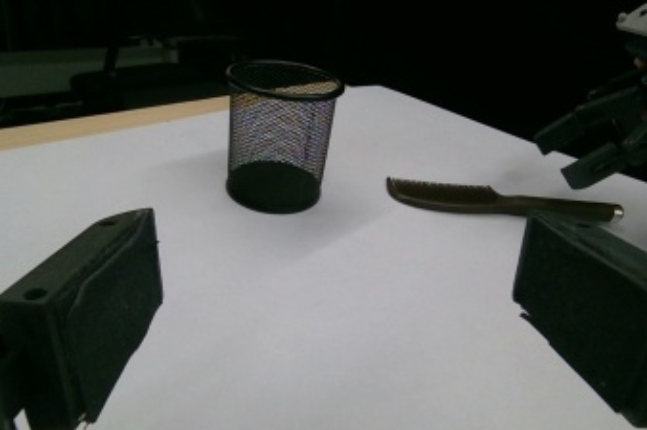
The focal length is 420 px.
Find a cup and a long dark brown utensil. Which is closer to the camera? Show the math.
Cup: at (270, 186), depth ≈ 32.6 cm
Long dark brown utensil: at (425, 195), depth ≈ 38.6 cm
Comparison: 32.6 < 38.6
Answer: cup
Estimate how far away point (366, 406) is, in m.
0.209
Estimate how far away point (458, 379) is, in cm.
23.0
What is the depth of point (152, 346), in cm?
21.9
